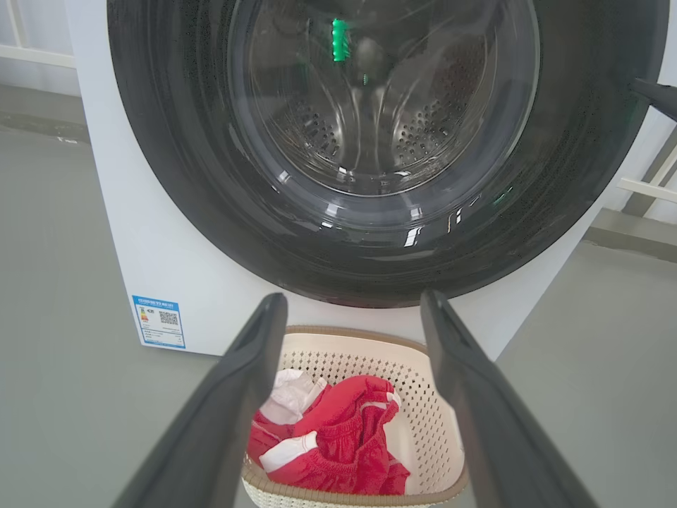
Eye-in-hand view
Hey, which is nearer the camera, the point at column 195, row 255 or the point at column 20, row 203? The point at column 195, row 255
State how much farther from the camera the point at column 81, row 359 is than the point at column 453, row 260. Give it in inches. 3.7 inches
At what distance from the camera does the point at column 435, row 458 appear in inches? 17.8 inches
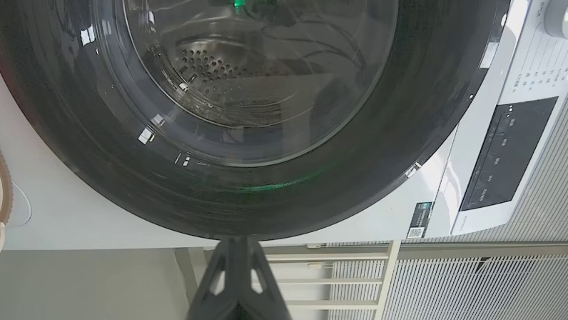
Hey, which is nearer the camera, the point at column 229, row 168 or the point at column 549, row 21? The point at column 549, row 21
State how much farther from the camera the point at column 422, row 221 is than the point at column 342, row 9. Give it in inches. 2.5 inches
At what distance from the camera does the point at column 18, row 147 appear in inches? 15.8 inches
